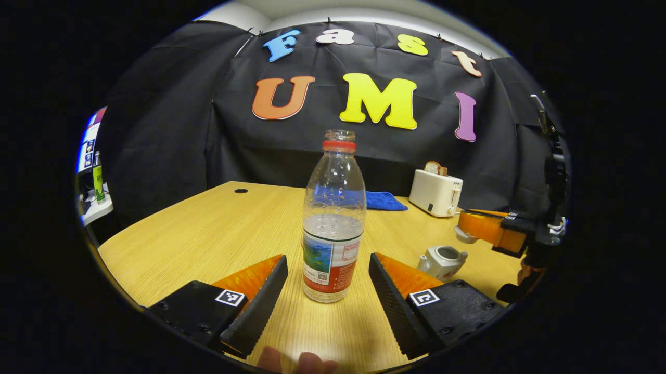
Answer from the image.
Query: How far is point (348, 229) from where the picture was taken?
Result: 13.2 cm
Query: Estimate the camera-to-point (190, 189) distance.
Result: 61.9 cm
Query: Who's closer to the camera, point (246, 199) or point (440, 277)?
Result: point (440, 277)
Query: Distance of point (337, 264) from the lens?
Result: 13.8 cm
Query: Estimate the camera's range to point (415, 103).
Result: 62.0 cm
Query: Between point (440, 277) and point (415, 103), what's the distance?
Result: 80.7 cm
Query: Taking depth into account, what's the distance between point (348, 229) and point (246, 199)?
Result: 46.8 cm
